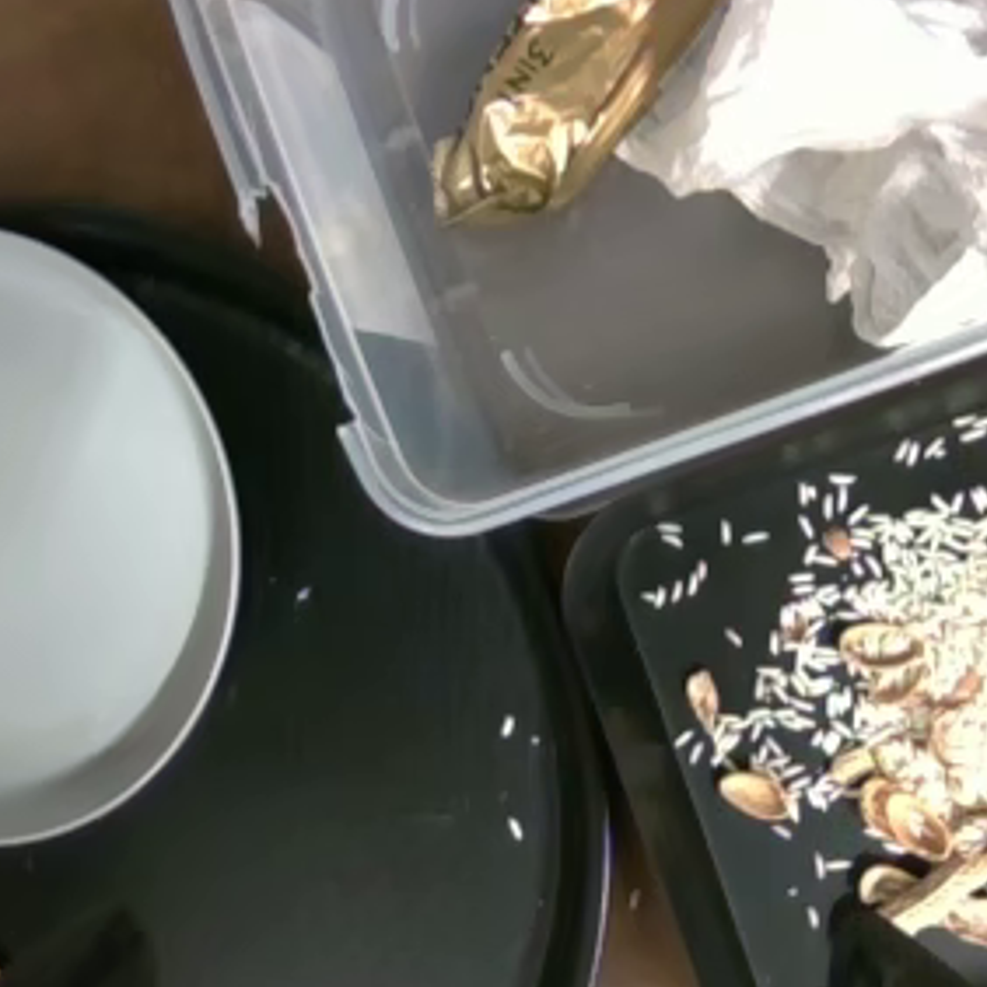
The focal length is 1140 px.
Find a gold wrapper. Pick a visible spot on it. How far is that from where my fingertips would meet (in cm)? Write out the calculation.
Where the fingertips would meet: pixel (478, 967), depth ≈ 9.5 cm
Gold wrapper: pixel (575, 82), depth ≈ 29.0 cm
Forward = object depth - fingertip depth = 29.0 - 9.5 = 19.5 cm
Right of the fingertips ≈ 2.5 cm
Down from the fingertips ≈ -15.4 cm
Straight-line distance = √(forward² + right² + down²) = √(19.5² + 2.5² + (-15.4)²) = 25.0 cm
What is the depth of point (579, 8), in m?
0.28
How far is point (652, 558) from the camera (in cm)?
31.8
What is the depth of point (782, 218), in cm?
29.7
